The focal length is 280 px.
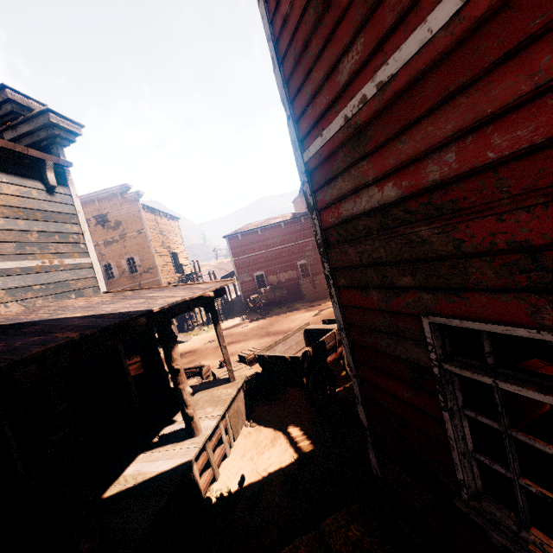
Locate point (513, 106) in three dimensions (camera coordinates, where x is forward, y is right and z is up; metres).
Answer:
(1.25, 1.07, 0.76)

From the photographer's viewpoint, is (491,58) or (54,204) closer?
(491,58)

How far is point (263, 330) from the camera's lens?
56.3 feet

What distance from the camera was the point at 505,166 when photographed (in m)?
1.35

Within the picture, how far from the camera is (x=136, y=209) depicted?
22.4 metres

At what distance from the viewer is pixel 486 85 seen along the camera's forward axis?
1.33 m

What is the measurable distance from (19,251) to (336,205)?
5.47 metres

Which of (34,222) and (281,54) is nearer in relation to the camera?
(281,54)

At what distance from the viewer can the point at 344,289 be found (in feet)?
9.89

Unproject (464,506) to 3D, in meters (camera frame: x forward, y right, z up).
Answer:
(2.06, 1.40, -1.72)

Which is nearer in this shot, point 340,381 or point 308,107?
point 308,107

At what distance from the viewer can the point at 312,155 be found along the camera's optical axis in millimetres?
2879

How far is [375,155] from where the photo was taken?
210cm

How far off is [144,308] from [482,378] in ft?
14.0

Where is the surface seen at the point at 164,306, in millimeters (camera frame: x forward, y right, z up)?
(4629, -1873, -499)

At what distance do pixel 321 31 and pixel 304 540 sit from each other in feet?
16.4

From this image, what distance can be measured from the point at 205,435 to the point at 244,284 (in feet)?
63.5

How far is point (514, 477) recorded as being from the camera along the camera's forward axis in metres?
1.77

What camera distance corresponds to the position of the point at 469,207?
1555 mm

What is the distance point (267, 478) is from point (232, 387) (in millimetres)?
2436

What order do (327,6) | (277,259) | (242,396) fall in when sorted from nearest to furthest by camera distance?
1. (327,6)
2. (242,396)
3. (277,259)

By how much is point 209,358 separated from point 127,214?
593 inches

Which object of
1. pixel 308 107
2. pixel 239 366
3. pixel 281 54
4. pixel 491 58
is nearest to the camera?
pixel 491 58
